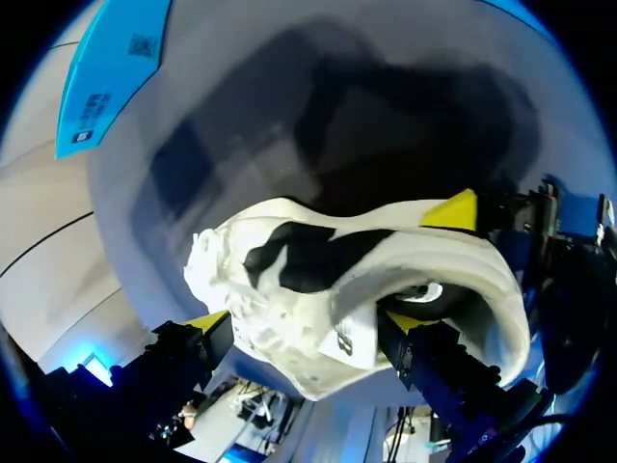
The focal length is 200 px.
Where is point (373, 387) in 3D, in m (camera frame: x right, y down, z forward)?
(0.111, 0.252, 0.258)

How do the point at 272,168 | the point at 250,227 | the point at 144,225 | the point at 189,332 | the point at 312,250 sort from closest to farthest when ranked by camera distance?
the point at 189,332
the point at 312,250
the point at 250,227
the point at 272,168
the point at 144,225

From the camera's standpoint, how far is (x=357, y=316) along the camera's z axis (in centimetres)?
8.5

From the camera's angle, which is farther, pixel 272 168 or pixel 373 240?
pixel 272 168

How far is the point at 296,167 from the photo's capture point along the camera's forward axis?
0.17 meters

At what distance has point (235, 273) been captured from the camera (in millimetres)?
139

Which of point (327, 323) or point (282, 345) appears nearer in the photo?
point (327, 323)

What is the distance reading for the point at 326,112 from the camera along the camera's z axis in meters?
0.14

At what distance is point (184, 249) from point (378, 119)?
0.932 ft

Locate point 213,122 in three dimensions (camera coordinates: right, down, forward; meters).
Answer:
(-0.095, -0.117, 0.169)

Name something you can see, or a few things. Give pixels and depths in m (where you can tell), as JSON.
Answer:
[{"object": "dark worktop", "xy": [289, 116], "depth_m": 0.149}, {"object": "blue shoebox", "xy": [105, 73]}, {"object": "white shoe", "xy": [317, 289], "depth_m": 0.093}]

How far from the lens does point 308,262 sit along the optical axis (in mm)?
108

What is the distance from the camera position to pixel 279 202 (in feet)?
0.56

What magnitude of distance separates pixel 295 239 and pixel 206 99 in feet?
0.59

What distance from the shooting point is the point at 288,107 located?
0.478ft

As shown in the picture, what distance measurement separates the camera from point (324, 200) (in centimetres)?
16.9

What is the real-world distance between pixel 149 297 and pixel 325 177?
53.1 centimetres

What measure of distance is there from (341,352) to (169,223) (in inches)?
10.99
